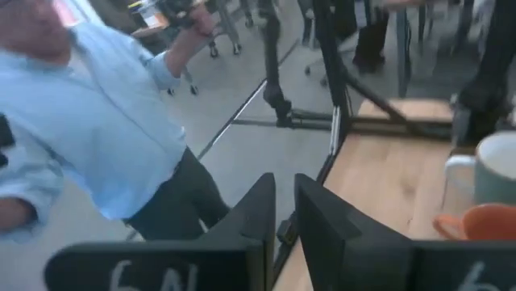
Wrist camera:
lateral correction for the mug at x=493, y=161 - right
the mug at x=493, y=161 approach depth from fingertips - 27 centimeters
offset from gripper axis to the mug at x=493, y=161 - right by 35 centimeters, then down by 10 centimeters
